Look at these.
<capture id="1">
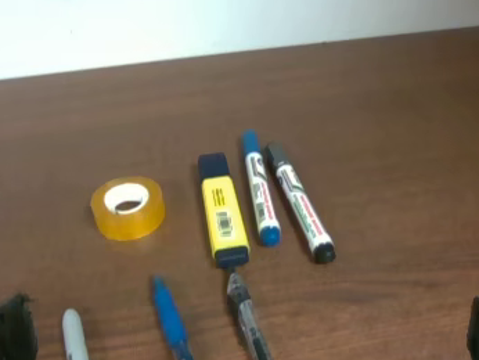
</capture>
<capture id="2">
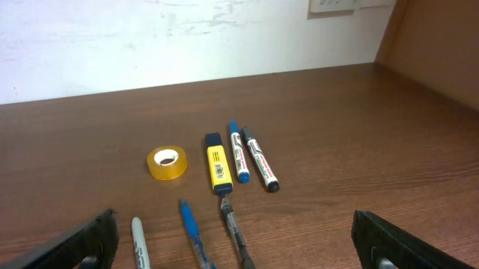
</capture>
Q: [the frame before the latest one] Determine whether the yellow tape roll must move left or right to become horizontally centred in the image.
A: right
